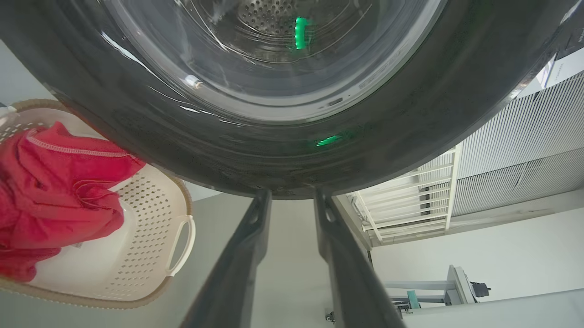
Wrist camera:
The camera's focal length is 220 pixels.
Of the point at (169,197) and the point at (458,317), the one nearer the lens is the point at (169,197).
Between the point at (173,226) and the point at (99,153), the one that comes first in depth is the point at (99,153).
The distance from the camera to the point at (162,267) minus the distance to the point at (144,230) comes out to -7.0 centimetres.
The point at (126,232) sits 44.5 centimetres from the camera.
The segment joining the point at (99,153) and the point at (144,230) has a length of 20.9 centimetres.
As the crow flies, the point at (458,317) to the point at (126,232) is 148.0 centimetres.
